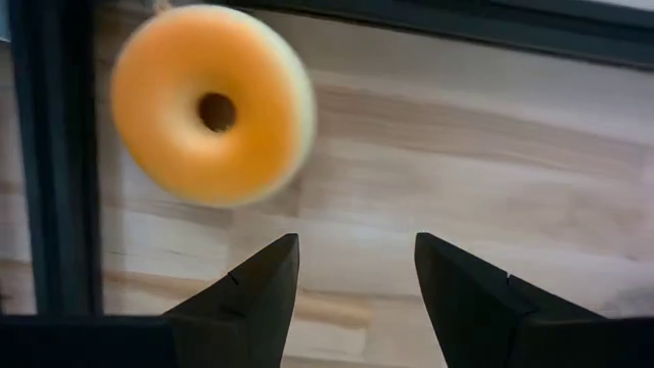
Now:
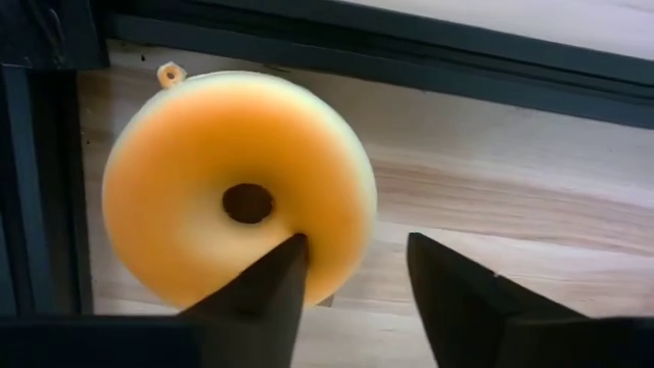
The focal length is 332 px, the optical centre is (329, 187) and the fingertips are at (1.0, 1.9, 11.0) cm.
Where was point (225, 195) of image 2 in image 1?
[201, 101]
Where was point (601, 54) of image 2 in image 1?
out of view
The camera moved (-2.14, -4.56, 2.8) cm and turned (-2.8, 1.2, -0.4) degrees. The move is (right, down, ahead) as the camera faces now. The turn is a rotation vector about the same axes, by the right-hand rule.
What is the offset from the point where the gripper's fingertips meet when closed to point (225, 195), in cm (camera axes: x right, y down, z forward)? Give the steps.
Same point in image 1: (201, 101)
Lens distortion: small
With the camera's turn undone = (201, 101) rotated by (2.8, -1.2, 0.4) degrees = (192, 82)
Disparity in y = 82 − 195 = -113 px
Pixels from centre = 82 − 187 = -105 px
Depth = (focal length × move down − pixels from centre × move ahead) / disparity = (332 × (-4.56) − (-105) × 2.8) / (-113) = (-1513.92 − (-294)) / (-113) = -1219.92 / (-113) = 10.8 cm
Right of the camera = (x − centre x) × depth / focal length = (225 − 329) × 10.8 / 332 = -3.4 cm
Down from the camera = (y − centre y) × depth / focal length = (195 − 187) × 10.8 / 332 = 0.3 cm
From the fingertips = (right, down, depth) − fingertips = (-3.4, 0.3, 10.8) − (1.0, 1.9, 11.0) = (-4.4, -1.6, -0.2) cm
If I closed now, would that point be between the fingertips? maybe
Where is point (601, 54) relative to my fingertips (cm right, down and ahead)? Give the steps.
Same point in image 1: out of view, so can't triangulate
Depth by eye ≈ 9.5 cm
Right of the camera = (x − centre x) × depth / focal length = (601 − 329) × 9.5 / 332 = 7.8 cm
Down from the camera = (y − centre y) × depth / focal length = (54 − 187) × 9.5 / 332 = -3.8 cm
From the fingertips = (right, down, depth) − fingertips = (7.8, -3.8, 9.5) − (1.0, 1.9, 11.0) = (6.8, -5.7, -1.5) cm
If I closed now, would that point be between the fingertips? no
